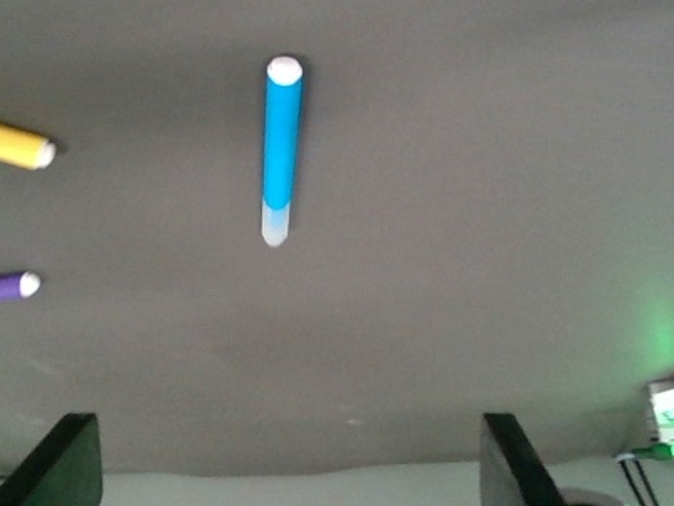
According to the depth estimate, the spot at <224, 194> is 35.4 centimeters from the camera.
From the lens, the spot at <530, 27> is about 26.2 centimeters away.
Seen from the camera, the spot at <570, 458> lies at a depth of 71.4 centimeters.
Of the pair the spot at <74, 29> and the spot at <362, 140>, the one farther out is the spot at <362, 140>.
